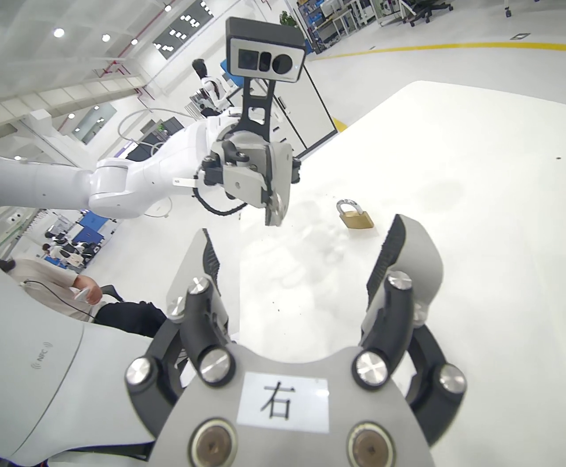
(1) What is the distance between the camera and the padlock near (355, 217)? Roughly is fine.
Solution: roughly 32 cm
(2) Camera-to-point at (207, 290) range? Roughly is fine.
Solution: roughly 9 cm
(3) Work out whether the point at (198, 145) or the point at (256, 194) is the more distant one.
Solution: the point at (198, 145)
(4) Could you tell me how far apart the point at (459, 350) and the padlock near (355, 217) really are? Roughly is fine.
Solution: roughly 19 cm
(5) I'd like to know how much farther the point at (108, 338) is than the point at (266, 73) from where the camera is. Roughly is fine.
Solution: roughly 12 cm
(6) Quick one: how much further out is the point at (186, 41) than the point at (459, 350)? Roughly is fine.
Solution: roughly 498 cm
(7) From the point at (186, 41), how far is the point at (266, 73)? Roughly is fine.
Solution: roughly 719 cm
